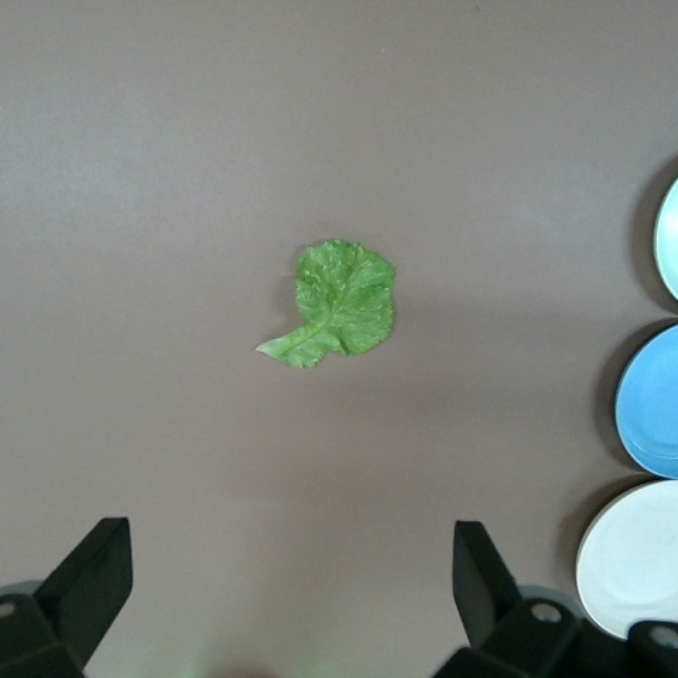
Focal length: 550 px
How would the gripper need to translate, in its own coordinates, for its tips to touch the leaf at [345, 304]? Right by 3.0cm, up by 6.8cm, forward by 44.3cm.
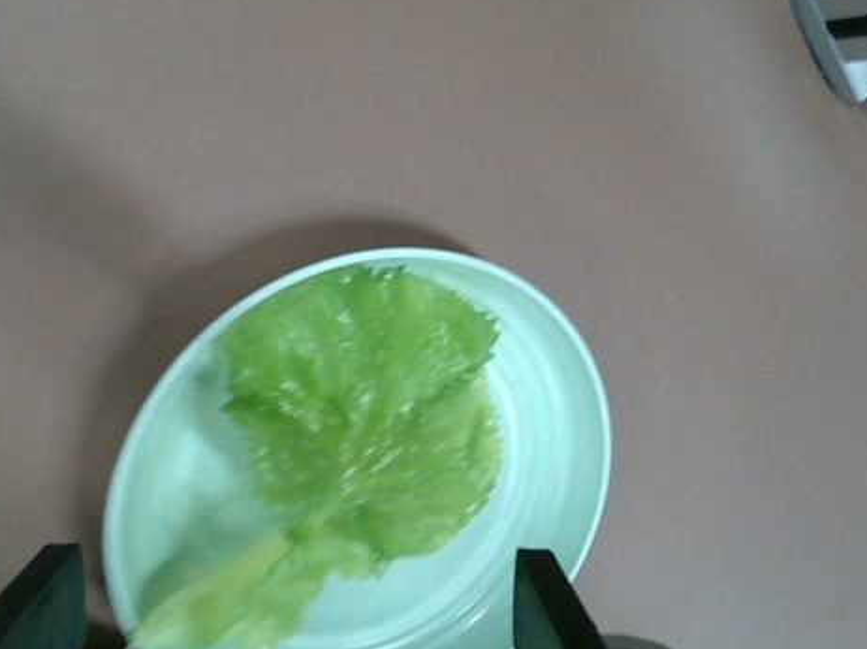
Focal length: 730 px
How would the gripper need to translate, in its own coordinates, for its tips to touch the lettuce at [362, 407]? Right by 1.7cm, up by 1.9cm, forward by 10.5cm.
